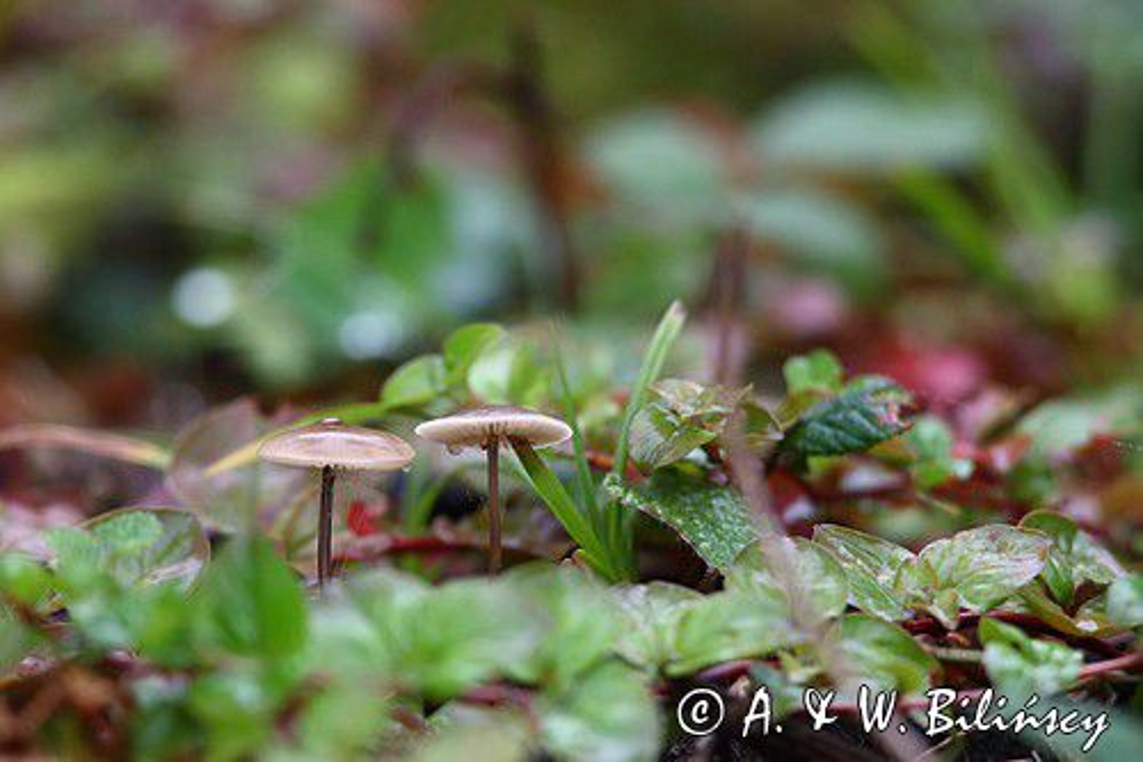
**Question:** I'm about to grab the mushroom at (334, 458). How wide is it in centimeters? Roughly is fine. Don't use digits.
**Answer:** Three centimetres

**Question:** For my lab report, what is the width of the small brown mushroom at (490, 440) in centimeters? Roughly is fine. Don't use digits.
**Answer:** Three centimetres

